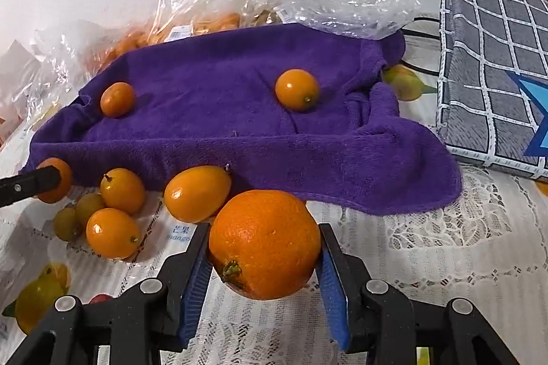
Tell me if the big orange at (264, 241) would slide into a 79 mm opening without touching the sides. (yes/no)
yes
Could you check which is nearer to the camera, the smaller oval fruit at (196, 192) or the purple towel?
the smaller oval fruit
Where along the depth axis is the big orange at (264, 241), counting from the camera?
95 mm
